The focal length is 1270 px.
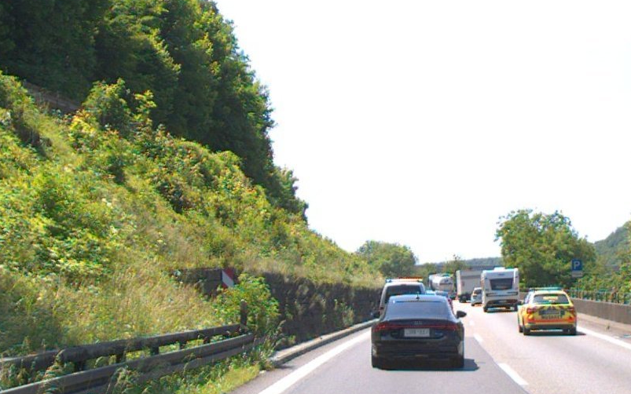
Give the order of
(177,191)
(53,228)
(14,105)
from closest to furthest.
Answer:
(53,228) < (14,105) < (177,191)

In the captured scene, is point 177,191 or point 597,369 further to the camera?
point 177,191

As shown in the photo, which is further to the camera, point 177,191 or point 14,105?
point 177,191

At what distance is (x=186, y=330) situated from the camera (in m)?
23.3

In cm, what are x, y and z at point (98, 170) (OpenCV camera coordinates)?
(-527, -59, 3138)

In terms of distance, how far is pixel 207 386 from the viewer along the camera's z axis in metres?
18.9

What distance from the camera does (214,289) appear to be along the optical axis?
90.3 feet

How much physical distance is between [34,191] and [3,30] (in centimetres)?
2629

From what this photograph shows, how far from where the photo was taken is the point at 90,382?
13.4 metres

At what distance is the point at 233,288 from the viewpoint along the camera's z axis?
27.7 m

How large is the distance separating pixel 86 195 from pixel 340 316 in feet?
67.4

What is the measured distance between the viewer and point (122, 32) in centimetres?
6278

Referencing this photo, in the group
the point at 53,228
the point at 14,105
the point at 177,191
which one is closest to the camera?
the point at 53,228

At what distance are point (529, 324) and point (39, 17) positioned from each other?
69.8 feet

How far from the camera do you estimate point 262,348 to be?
81.6 feet

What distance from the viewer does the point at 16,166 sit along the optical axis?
1094 inches

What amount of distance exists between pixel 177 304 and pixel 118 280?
15.1ft

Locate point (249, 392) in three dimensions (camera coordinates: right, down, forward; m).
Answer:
(-1.00, 2.83, 19.27)

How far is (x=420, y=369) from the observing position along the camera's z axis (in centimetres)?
2426

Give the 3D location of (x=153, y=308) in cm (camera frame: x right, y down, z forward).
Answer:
(-261, 171, 2060)

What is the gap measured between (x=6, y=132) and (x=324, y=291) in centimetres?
1855

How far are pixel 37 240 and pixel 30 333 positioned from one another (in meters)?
6.00
